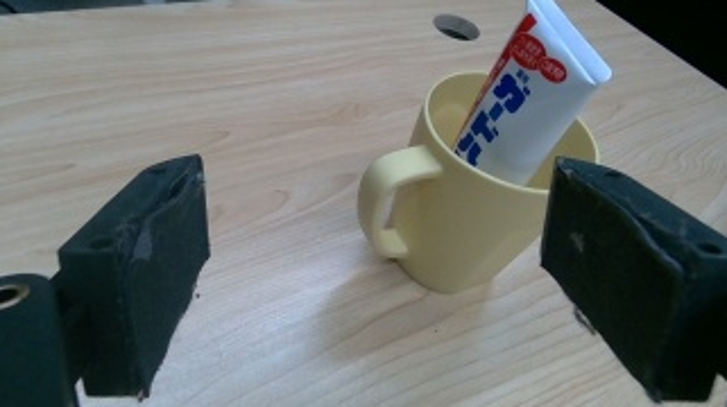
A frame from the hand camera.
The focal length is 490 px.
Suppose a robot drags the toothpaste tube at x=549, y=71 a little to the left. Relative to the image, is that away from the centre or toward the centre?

toward the centre

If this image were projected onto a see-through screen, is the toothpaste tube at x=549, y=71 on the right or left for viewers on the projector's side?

right

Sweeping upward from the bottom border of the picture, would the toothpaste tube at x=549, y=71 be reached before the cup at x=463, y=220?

no

